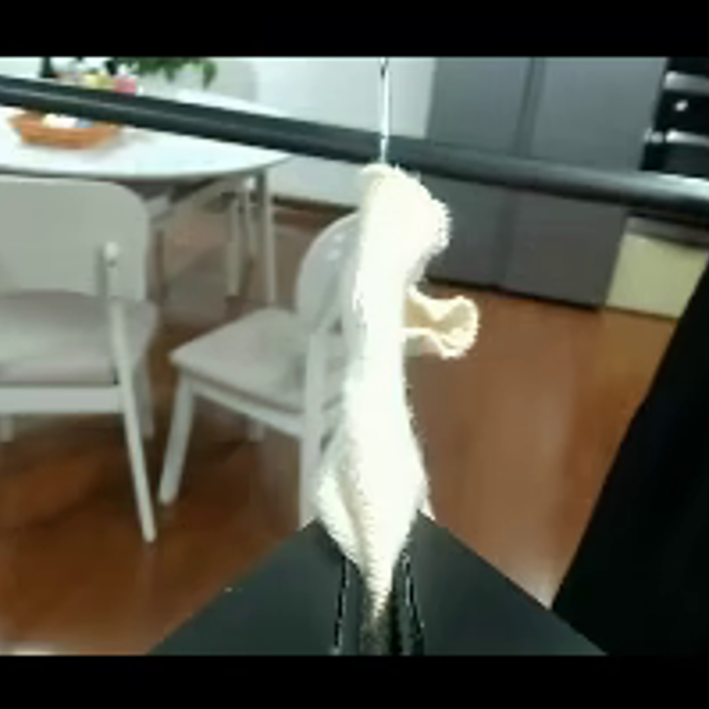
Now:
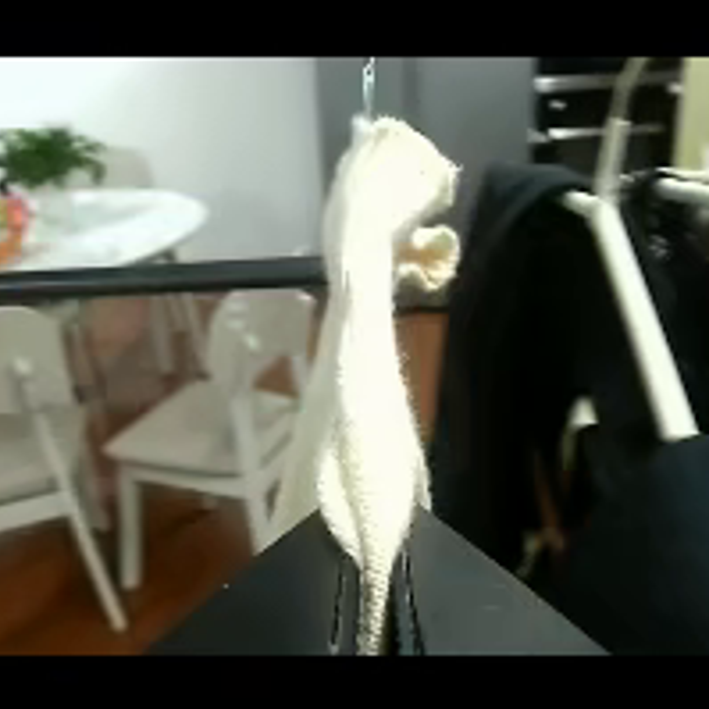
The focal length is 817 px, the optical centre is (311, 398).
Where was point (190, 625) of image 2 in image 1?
on the gripper
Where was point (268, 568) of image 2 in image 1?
on the gripper
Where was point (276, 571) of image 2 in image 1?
on the gripper
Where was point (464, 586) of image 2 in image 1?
on the gripper
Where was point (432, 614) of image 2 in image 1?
on the gripper
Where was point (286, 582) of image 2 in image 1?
on the gripper
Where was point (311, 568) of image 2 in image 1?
on the gripper
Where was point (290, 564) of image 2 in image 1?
on the gripper
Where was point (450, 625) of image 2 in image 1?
on the gripper
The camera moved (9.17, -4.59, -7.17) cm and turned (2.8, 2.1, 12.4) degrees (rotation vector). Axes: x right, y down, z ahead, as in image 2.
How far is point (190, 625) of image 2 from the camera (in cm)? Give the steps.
In image 1: it moves with the camera, so can't triangulate
Depth by eye: about 10.8 cm
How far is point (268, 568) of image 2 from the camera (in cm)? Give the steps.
In image 1: it moves with the camera, so can't triangulate
Depth by eye: about 12.7 cm
